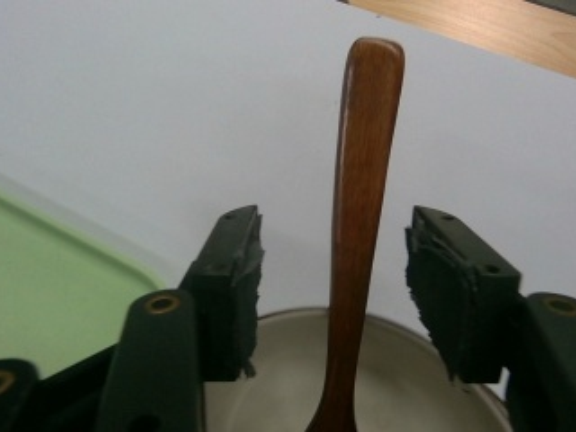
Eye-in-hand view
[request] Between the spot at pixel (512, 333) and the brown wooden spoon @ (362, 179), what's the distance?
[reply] 4.2cm
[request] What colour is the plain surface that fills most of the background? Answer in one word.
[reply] White
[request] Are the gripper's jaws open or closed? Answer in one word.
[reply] Open
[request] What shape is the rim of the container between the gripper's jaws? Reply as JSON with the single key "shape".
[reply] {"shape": "round"}
